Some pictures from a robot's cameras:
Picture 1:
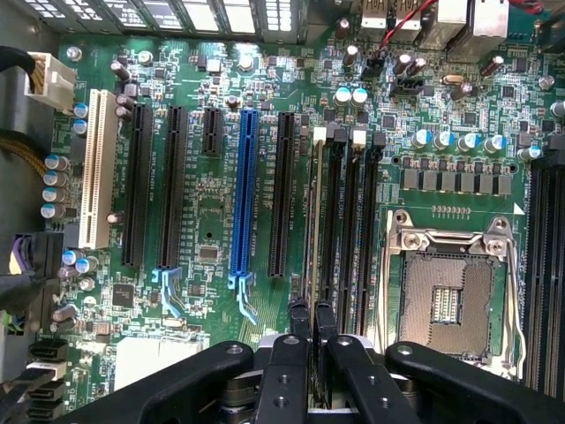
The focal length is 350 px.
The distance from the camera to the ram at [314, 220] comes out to 0.194 m.
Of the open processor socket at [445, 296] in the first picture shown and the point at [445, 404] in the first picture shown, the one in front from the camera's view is the point at [445, 404] in the first picture shown.
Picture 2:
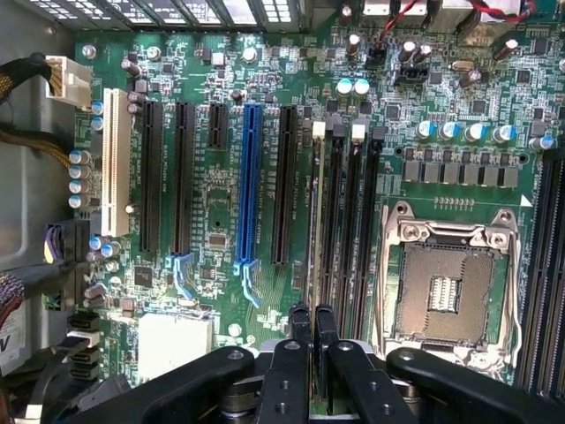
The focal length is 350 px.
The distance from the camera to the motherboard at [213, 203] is 0.211 m.
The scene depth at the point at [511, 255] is 0.191 m.
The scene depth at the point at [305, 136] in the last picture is 0.200 m.
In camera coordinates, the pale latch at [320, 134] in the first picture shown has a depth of 0.179 m.
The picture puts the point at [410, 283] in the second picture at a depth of 0.199 m.
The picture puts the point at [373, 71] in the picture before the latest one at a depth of 0.188 m.
